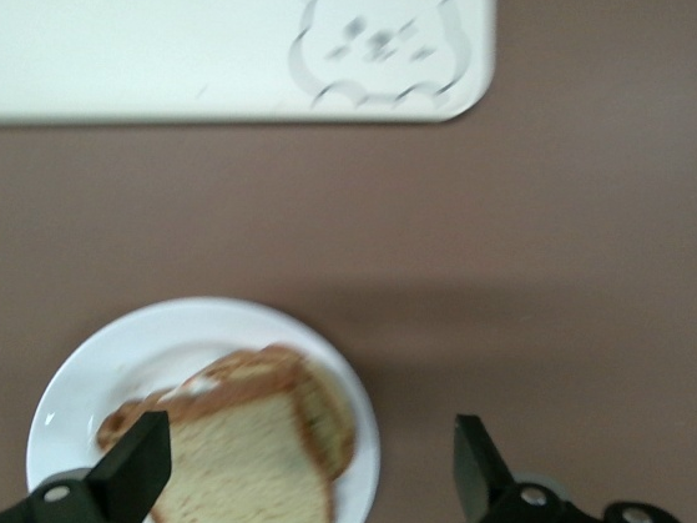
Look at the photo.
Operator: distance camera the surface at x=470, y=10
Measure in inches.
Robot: 12.7 in
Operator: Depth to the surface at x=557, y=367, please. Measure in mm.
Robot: 370 mm
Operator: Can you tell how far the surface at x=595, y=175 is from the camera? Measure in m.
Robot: 0.351 m
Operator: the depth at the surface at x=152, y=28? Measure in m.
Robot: 0.311 m
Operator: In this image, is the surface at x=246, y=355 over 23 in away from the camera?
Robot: nope
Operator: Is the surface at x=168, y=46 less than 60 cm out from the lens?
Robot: yep
